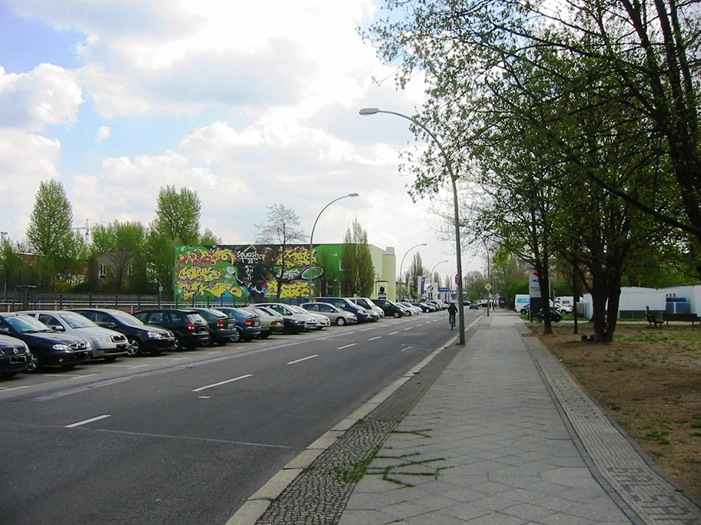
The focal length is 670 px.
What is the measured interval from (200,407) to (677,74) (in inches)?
368

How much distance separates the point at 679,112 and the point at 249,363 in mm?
12329

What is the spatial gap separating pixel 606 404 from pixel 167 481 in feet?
23.7

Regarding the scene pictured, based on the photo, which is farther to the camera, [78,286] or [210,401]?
[78,286]

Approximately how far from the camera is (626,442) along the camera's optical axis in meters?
7.73

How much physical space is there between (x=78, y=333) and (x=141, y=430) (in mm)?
10434

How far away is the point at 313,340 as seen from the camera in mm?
29250

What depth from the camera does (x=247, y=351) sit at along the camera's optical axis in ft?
75.2

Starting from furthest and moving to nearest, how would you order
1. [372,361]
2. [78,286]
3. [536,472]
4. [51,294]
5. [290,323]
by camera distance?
1. [78,286]
2. [51,294]
3. [290,323]
4. [372,361]
5. [536,472]

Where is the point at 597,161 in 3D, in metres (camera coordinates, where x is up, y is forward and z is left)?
(1.81, 12.04, -4.44)

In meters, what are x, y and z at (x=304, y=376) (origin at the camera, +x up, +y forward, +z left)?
(-2.64, 15.49, 1.06)

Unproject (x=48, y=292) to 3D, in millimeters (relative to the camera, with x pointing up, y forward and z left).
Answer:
(-2204, 48688, 21903)

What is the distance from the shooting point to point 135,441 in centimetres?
818

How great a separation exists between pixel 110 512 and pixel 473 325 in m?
41.6

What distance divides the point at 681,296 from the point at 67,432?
157 feet

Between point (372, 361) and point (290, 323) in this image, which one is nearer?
point (372, 361)

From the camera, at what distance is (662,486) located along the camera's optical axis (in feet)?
19.4

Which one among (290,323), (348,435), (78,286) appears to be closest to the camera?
(348,435)

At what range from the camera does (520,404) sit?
10750 mm

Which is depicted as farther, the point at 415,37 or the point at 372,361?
the point at 372,361

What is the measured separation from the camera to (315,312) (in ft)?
143

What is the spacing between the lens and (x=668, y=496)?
560cm

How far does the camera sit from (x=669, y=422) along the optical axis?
898cm
